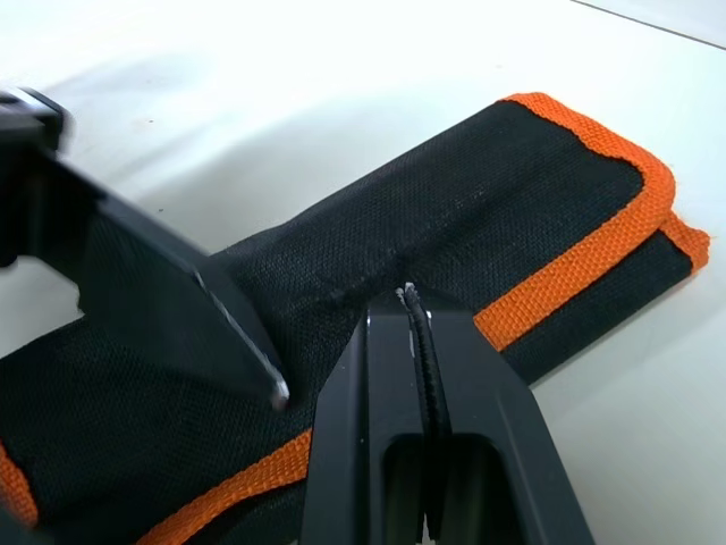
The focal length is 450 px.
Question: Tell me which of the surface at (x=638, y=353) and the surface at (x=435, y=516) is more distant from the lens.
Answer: the surface at (x=638, y=353)

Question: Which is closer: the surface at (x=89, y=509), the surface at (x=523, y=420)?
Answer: the surface at (x=523, y=420)

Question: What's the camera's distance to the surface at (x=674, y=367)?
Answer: roughly 10.2 cm

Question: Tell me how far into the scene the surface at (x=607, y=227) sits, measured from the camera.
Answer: roughly 11.0 cm

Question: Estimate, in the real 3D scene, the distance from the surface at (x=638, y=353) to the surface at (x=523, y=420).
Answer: roughly 6.1 cm

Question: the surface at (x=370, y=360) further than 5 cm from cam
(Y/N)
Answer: Y

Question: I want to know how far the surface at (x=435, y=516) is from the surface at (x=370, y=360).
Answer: roughly 2.4 cm

